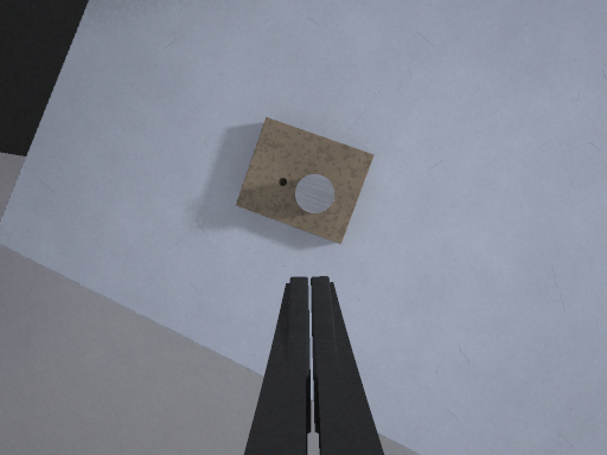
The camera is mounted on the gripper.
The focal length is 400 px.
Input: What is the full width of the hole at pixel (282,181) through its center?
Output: 0.6 cm
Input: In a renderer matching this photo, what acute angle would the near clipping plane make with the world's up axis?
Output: 84°
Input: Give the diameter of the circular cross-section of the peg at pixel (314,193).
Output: 2.6 cm
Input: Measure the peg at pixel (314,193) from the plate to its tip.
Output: 2.2 cm
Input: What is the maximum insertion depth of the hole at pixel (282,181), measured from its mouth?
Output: 1.1 cm
